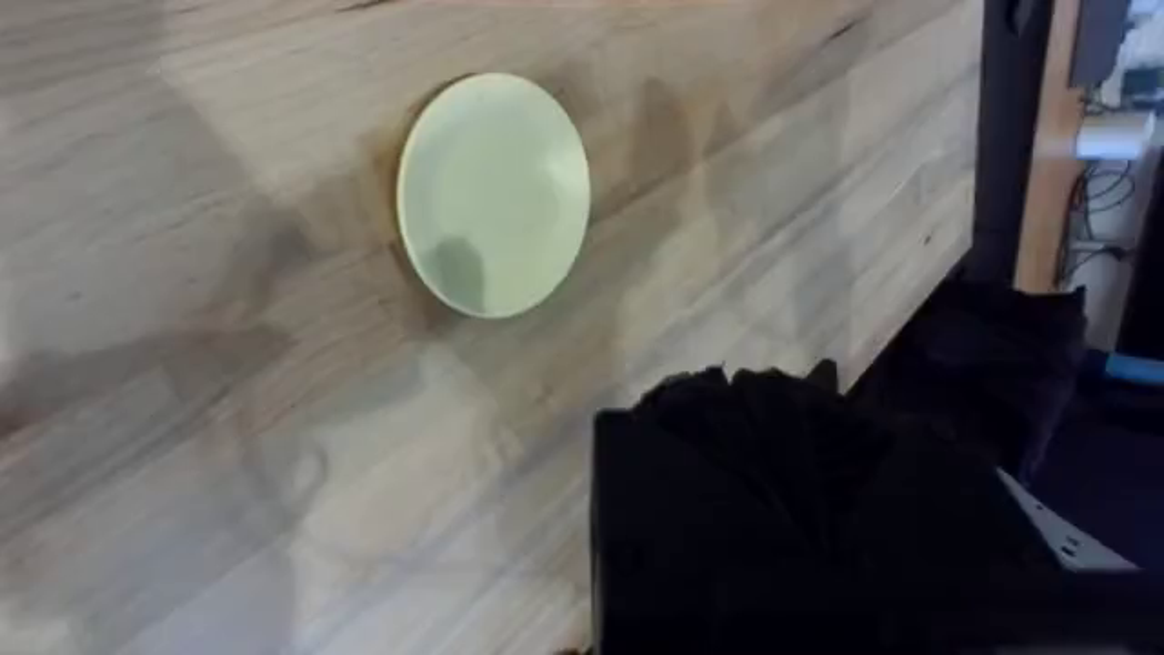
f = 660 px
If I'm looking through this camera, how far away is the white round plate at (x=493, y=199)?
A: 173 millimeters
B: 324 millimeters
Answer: B
